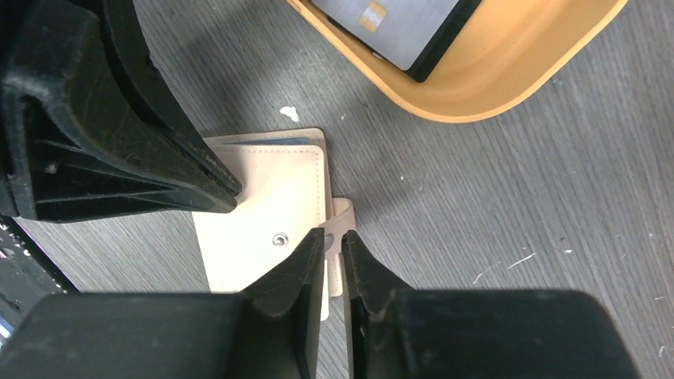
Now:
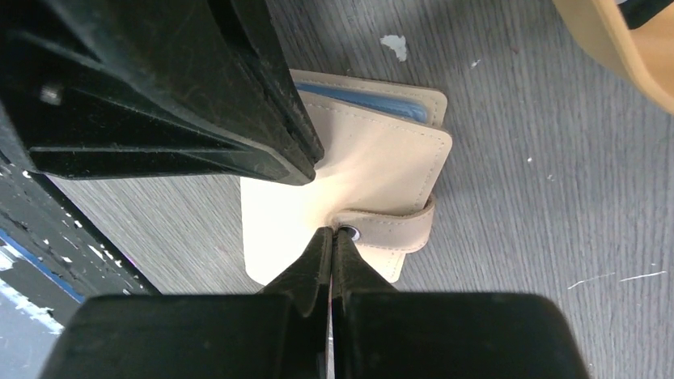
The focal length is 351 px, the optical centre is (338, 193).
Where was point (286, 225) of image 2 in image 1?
[235, 259]
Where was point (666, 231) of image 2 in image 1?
[518, 217]
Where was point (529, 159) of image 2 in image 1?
[401, 178]
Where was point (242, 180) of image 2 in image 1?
[198, 227]
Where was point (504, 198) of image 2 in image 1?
[395, 210]
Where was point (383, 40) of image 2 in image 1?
[281, 110]
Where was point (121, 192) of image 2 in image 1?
[103, 256]
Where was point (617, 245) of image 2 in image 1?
[491, 236]
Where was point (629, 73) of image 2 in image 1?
[392, 98]
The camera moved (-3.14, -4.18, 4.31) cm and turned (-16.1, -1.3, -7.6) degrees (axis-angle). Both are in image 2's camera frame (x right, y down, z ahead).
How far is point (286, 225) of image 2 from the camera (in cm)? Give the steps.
In image 1: (235, 259)
Lens distortion: small
Without the rotation = (235, 259) rotated by (16.1, 1.3, 7.6) degrees = (243, 146)
Shift in y = 146 - 225 = -79 px
Pixels from centre = 146 - 193 = -47 px
Depth = (focal length * move down - pixels from centre * move ahead) / shift = (351 * (-4.18) - (-47) * 4.31) / (-79) = (-1467.18 - (-202.57)) / (-79) = -1264.61 / (-79) = 16.0 cm
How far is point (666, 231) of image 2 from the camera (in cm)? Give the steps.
In image 1: (518, 217)
Lens distortion: small
Without the rotation = (518, 217) rotated by (16.1, 1.3, 7.6) degrees = (532, 142)
Shift in x = 532 - 666 = -134 px
Pixels from centre = 532 - 338 = 194 px
Depth = (focal length * move right - pixels from centre * move ahead) / shift = (351 * (-3.14) - 194 * 4.31) / (-134) = (-1102.14 - 836.14) / (-134) = -1938.28 / (-134) = 14.5 cm
